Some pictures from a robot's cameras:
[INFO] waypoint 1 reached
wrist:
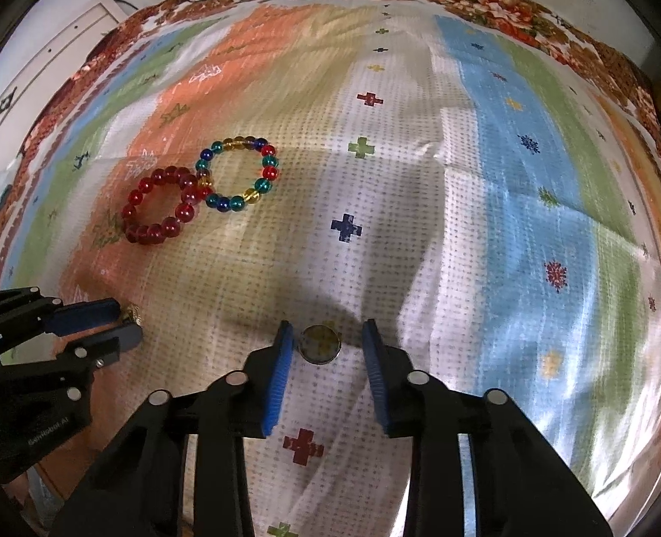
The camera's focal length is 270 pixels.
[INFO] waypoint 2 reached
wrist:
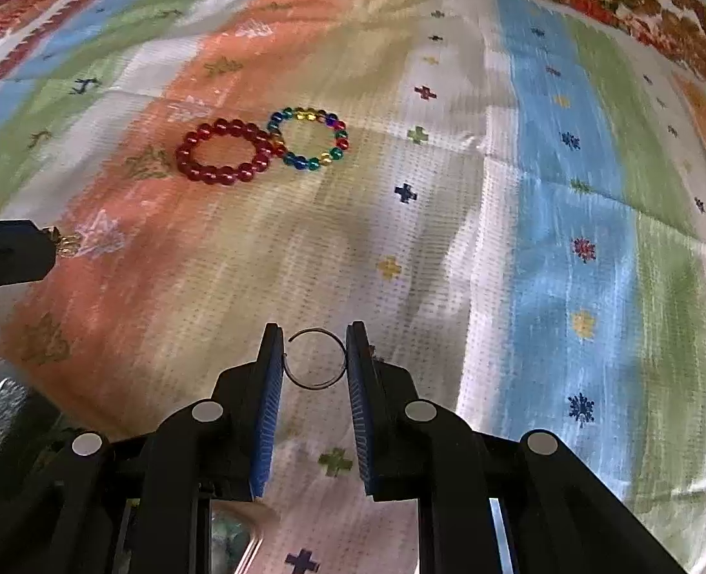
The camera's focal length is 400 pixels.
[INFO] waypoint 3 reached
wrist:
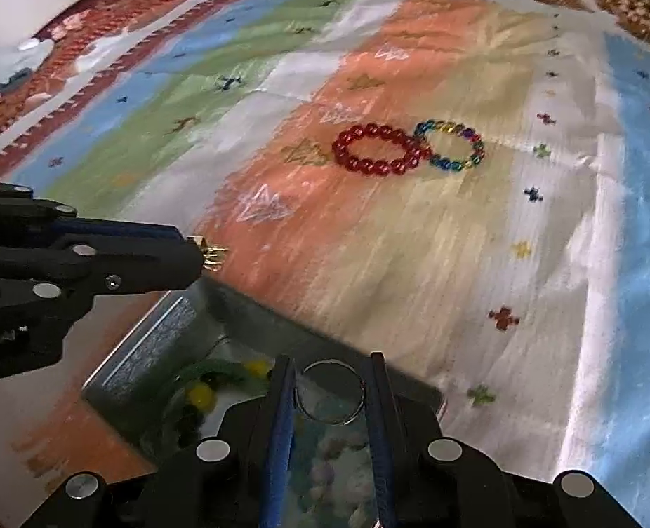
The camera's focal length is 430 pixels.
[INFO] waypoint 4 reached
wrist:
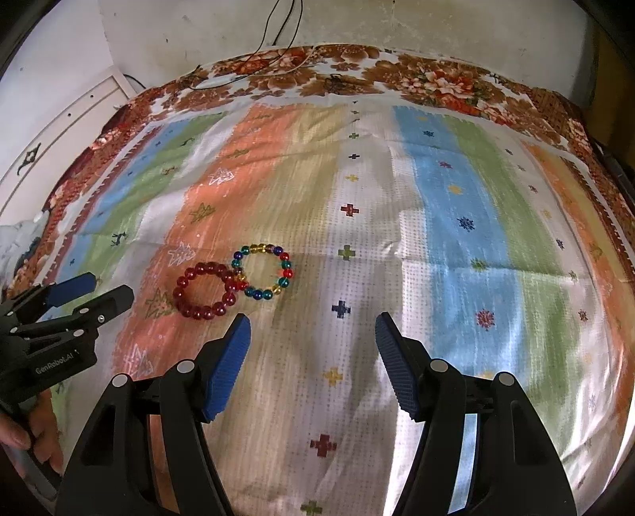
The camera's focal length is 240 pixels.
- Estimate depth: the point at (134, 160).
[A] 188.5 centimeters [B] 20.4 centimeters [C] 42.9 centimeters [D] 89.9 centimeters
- [C]
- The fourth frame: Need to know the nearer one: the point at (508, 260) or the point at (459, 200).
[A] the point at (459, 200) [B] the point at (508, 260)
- [B]
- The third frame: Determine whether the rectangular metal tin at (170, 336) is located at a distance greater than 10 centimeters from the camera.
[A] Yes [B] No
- [A]
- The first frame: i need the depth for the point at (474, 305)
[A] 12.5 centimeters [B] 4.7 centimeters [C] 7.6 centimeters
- [A]
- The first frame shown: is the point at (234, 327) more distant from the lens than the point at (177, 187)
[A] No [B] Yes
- [A]
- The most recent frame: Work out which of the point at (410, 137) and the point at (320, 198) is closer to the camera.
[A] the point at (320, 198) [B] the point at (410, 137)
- [A]
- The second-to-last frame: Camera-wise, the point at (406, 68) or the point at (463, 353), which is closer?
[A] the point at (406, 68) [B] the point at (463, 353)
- [B]
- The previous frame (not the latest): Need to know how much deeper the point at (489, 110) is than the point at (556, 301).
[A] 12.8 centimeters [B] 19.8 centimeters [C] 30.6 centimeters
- [A]
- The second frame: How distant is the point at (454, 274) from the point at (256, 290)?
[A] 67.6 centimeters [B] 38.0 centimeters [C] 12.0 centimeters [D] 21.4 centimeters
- [C]
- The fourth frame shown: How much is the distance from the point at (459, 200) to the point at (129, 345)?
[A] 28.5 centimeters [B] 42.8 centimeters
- [B]
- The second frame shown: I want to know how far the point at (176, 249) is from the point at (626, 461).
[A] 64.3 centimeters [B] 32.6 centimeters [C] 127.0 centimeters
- [B]
